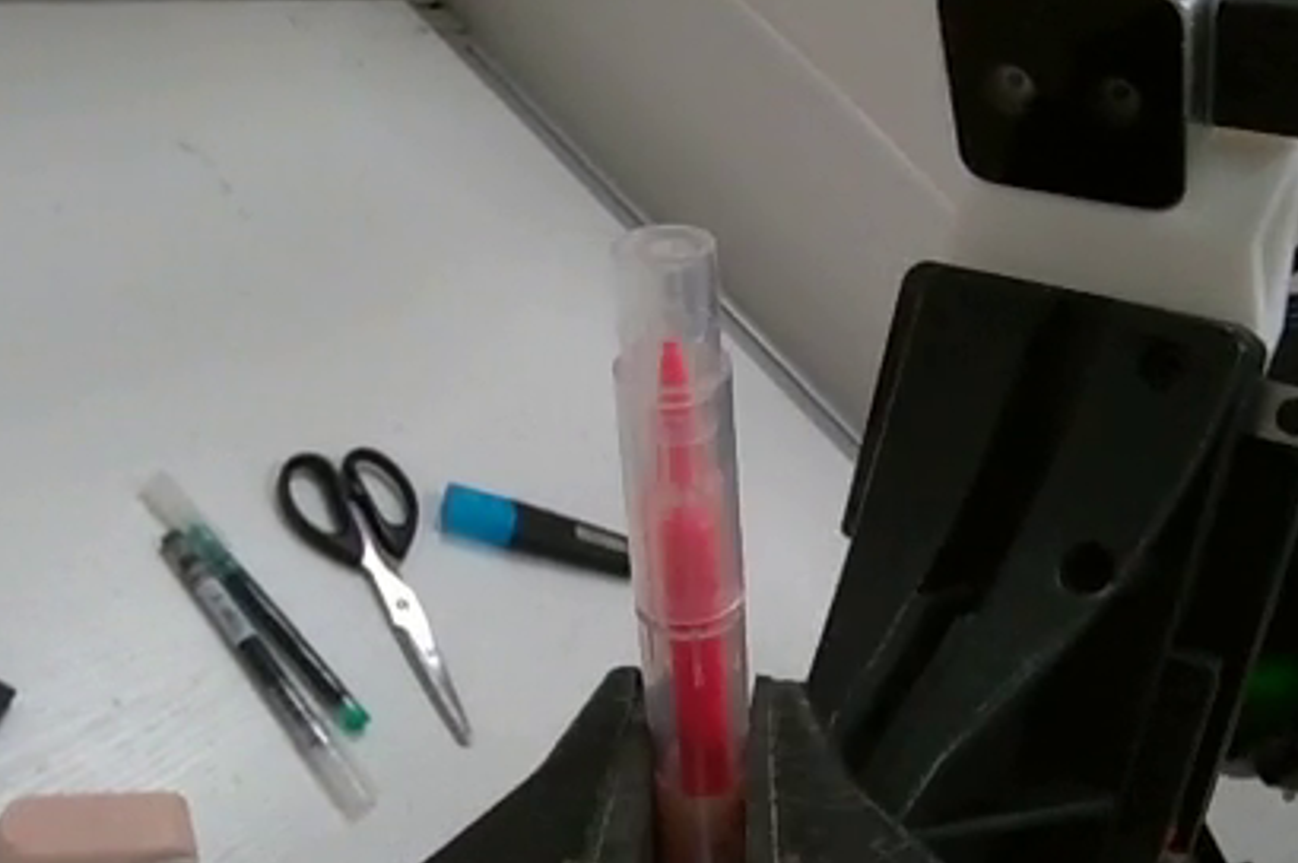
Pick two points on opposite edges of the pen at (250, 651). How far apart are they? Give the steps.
Physical span ~ 14.2 cm
Edge pixels: (166, 533), (363, 810)
Span in pixels = sqrt((363 - 166)**2 + (810 - 533)**2) = 340 px
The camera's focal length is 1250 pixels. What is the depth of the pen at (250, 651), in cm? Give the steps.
Distance from the camera = focal length * physical span / span in pixels = 1250 * 14.2 / 340 = 52.2 cm
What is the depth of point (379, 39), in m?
0.831
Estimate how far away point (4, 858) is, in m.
0.377
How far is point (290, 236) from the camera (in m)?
0.667
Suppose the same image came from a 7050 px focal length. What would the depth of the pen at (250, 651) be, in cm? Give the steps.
Distance from the camera = focal length * physical span / span in pixels = 7050 * 14.2 / 340 = 294.4 cm
